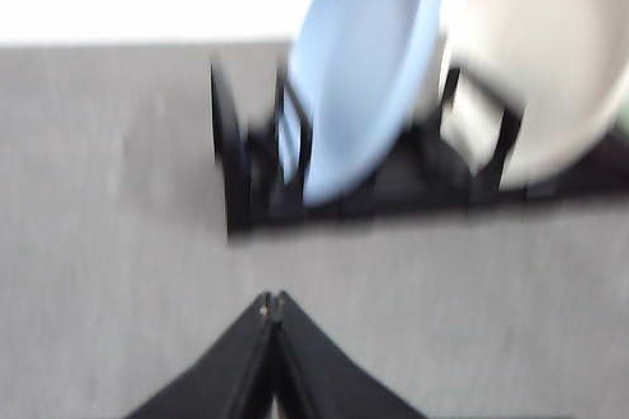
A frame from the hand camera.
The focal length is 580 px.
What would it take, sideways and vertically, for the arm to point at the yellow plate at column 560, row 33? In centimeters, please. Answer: right 20.7 cm, then up 3.2 cm
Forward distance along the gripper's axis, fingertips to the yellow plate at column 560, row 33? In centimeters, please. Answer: 33.1 cm
